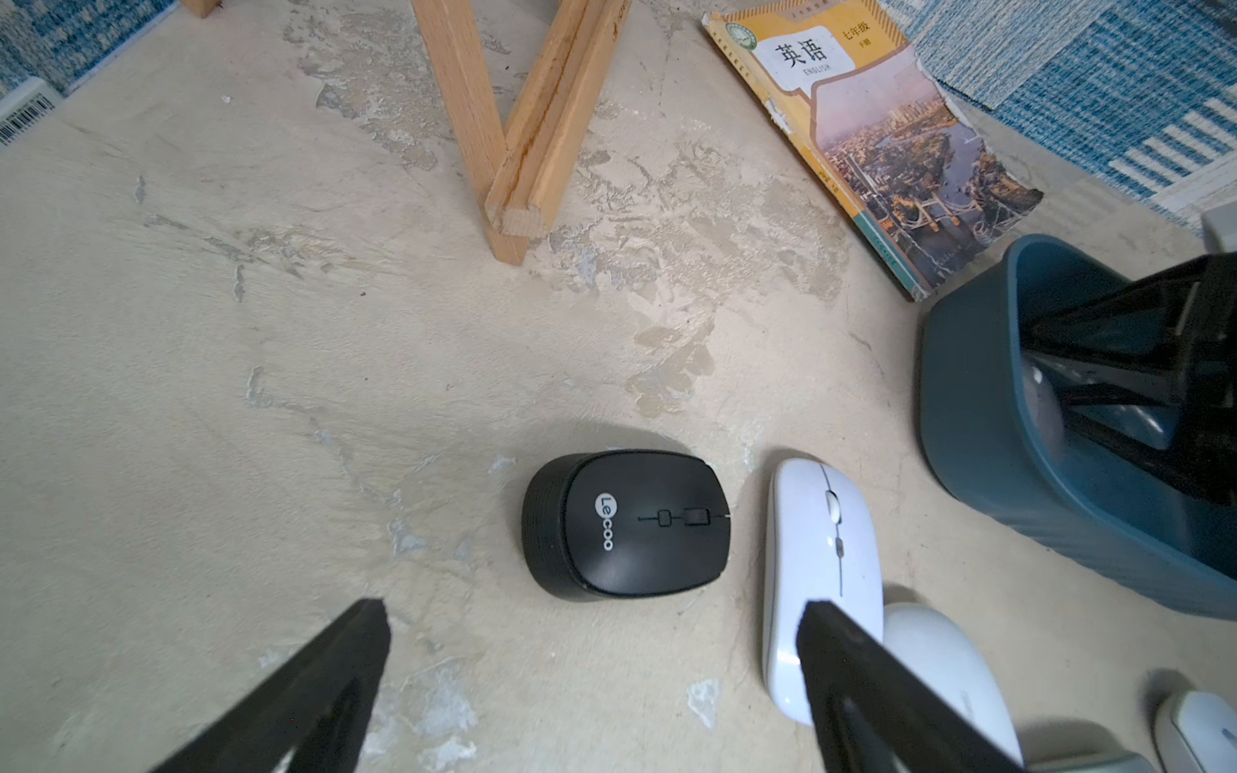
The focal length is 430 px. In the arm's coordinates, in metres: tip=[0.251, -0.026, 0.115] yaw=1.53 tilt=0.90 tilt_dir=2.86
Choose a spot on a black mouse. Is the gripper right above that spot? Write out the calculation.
Black mouse: at (625, 513)
Where the gripper would land: (531, 594)
Gap right in the picture ≈ 0.032 m
Gap up in the picture ≈ 0.029 m
Picture right, in the arm's axes = (cos(yaw), sin(yaw)) = (cos(1.53), sin(1.53)) = (0.041, 0.999)
Picture up, in the arm's axes = (-sin(yaw), cos(yaw)) = (-0.999, 0.041)
Move = gap right × picture right + gap up × picture up = 0.032 × (0.041, 0.999) + 0.029 × (-0.999, 0.041) = (-0.028, 0.033) m
Target = tip + move = (0.251, -0.026) + (-0.028, 0.033) = (0.223, 0.007) m
Length of the move = √((-0.028)² + 0.033²) = 0.043 m
Lined up (within 0.02 m)? 0.043 ≥ 0.02, so no
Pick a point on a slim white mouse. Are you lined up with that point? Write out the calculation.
Slim white mouse: at (822, 562)
Where the gripper would land: (531, 594)
Gap right in the picture ≈ 0.129 m
Gap up in the picture ≈ 0.011 m
Picture right, in the arm's axes = (cos(yaw), sin(yaw)) = (cos(1.53), sin(1.53)) = (0.041, 0.999)
Picture up, in the arm's axes = (-sin(yaw), cos(yaw)) = (-0.999, 0.041)
Move = gap right × picture right + gap up × picture up = 0.129 × (0.041, 0.999) + 0.011 × (-0.999, 0.041) = (-0.006, 0.129) m
Target = tip + move = (0.251, -0.026) + (-0.006, 0.129) = (0.245, 0.103) m
Length of the move = √((-0.006)² + 0.129²) = 0.129 m
Lined up (within 0.02 m)? 0.129 ≥ 0.02, so no
